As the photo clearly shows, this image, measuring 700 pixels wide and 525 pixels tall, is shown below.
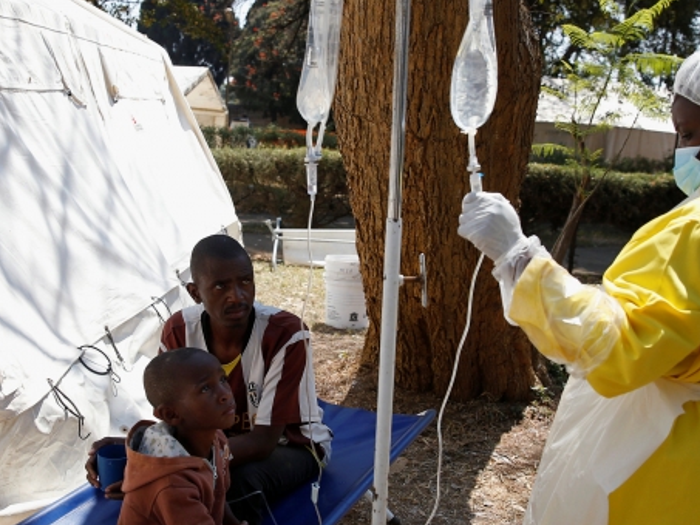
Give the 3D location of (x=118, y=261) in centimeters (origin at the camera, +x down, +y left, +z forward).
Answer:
(0, 124, 422)

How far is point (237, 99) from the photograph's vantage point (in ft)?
98.5

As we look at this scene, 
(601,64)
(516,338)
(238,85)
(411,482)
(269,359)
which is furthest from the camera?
(238,85)

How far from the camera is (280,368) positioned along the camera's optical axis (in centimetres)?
260

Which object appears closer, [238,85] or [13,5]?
[13,5]

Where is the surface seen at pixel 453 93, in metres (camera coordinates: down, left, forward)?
(-0.42, -0.26, 1.90)

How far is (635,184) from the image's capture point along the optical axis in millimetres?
12000

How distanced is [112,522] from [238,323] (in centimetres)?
78

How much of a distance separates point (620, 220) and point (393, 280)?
37.0 feet

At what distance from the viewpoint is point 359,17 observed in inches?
156

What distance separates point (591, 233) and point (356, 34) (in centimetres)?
1022

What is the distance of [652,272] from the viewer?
54.8 inches

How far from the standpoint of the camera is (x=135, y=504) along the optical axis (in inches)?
75.8

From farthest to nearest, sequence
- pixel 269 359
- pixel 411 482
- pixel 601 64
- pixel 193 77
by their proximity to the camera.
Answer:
1. pixel 193 77
2. pixel 601 64
3. pixel 411 482
4. pixel 269 359

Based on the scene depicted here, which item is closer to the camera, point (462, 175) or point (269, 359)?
point (269, 359)

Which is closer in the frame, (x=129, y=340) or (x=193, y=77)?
(x=129, y=340)

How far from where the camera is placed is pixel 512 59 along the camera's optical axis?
159 inches

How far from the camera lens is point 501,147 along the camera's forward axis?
4166 mm

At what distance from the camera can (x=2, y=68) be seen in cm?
393

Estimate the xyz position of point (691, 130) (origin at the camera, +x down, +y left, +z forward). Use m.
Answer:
(-0.28, -0.73, 1.61)

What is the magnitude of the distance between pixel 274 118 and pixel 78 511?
27199mm

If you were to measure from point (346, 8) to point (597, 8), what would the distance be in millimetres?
11258

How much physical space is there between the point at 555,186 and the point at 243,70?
64.9 ft
